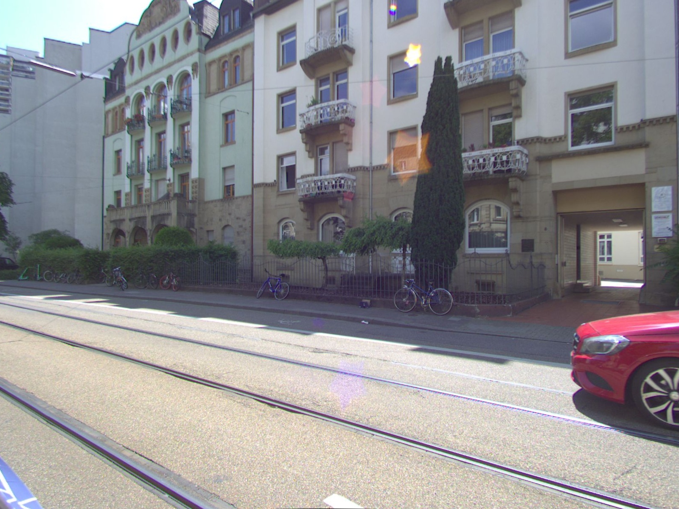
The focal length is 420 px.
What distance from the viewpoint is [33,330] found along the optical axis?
891cm

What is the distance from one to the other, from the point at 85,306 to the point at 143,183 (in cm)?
2074

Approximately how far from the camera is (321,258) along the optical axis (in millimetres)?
18565

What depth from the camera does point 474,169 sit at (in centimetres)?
1680

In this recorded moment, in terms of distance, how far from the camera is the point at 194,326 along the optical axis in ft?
32.3

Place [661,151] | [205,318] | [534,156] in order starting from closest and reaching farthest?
[205,318], [661,151], [534,156]

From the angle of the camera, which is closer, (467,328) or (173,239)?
(467,328)

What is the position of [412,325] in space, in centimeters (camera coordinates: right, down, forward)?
(176, 168, 1031)

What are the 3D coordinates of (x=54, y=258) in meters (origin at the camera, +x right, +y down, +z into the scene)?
(-19.23, 0.23, 28.05)

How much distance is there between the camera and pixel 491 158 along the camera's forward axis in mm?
16798

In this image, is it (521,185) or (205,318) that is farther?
(521,185)

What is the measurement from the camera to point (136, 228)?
29.8 m

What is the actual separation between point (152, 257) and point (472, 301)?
52.0 ft

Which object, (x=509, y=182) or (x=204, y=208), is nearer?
(x=509, y=182)

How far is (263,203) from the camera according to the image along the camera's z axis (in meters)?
24.6

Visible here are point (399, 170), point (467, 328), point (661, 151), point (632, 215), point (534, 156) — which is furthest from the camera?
point (399, 170)

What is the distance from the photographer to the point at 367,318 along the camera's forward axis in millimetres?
11117

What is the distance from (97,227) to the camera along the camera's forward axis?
42151 mm

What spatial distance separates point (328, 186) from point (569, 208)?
10.7 meters

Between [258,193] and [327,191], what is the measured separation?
6.23 meters

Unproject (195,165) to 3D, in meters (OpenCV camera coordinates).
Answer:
(-9.60, -5.79, 27.97)

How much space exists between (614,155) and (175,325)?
14.6m

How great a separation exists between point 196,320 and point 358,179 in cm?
1187
